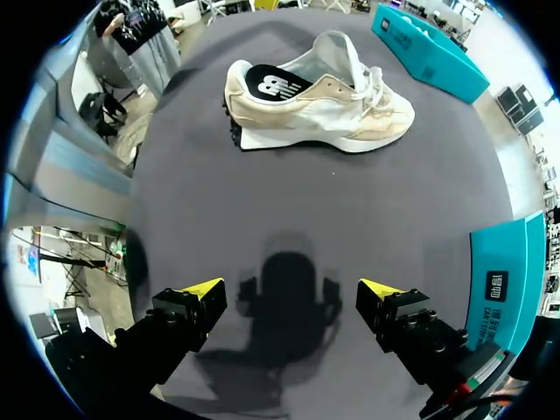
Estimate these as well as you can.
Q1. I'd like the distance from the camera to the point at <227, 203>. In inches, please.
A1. I'd say 9.5 in.

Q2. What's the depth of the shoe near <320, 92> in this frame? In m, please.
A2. Around 0.164 m.

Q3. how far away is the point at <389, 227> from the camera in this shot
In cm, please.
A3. 23.4 cm or so.

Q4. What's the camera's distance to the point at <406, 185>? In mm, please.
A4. The depth is 246 mm.

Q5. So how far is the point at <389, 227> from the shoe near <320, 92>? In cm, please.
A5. Close to 19.7 cm.

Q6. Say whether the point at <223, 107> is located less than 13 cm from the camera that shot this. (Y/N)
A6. N

